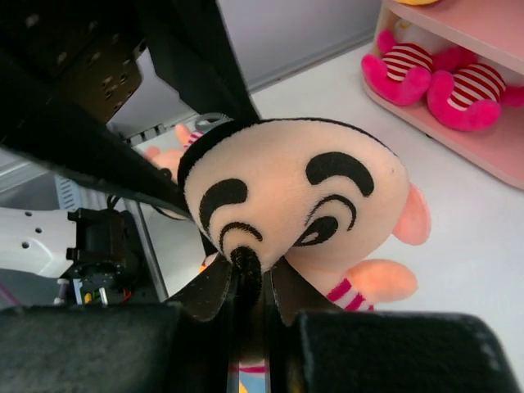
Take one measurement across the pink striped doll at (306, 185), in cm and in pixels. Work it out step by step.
Physical size ≈ 5.7 cm
Opposite edges: (274, 263), (334, 121)
Apparent size = √((334 − 274)² + (263 − 121)²) = 154 px
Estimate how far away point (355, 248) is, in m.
0.133
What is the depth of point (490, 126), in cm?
50.1
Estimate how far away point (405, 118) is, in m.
0.539
